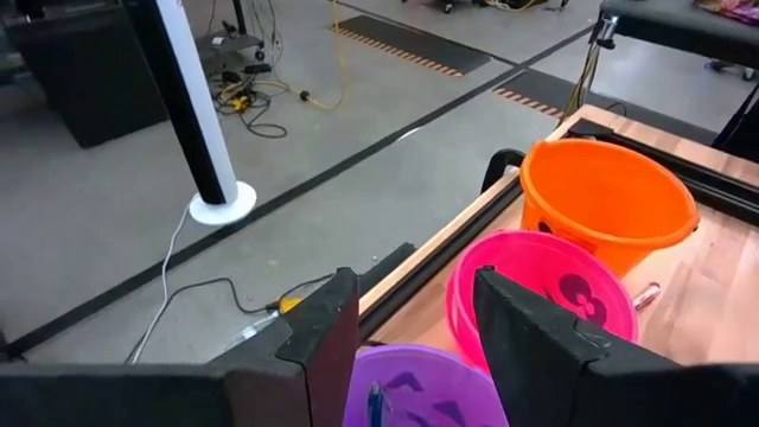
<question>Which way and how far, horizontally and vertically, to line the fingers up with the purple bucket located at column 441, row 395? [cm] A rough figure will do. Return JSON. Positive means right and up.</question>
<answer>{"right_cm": 3, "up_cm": -16}</answer>
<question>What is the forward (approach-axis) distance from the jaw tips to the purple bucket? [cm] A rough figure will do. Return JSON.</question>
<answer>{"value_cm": 12}</answer>
